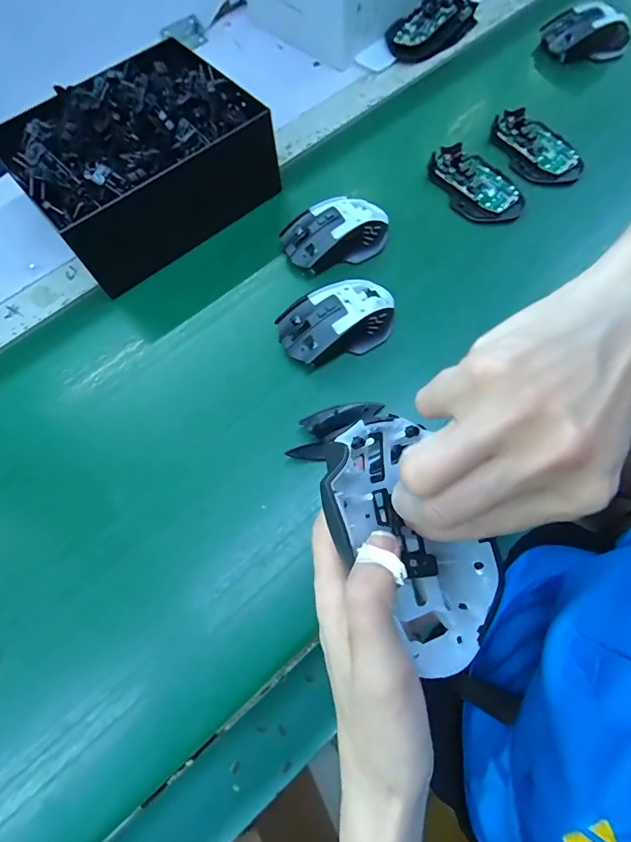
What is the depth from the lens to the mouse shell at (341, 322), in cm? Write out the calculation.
Edges: (278, 336), (395, 306)
Real span across the line of sight ≈ 11.3 cm
Span in the image = √((395 - 278)² + (336 - 306)²) = 121 px
Focal length ≈ 410 px
Distance from the camera = focal length · real span / span in the image = 410 · 11.3 / 121 = 38.3 cm
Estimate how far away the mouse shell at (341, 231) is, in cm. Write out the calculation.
Edges: (281, 246), (388, 219)
Real span across the line of sight ≈ 11.5 cm
Span in the image = √((388 - 281)² + (246 - 219)²) = 110 px
Distance from the camera = focal length · real span / span in the image = 410 · 11.5 / 110 = 42.9 cm
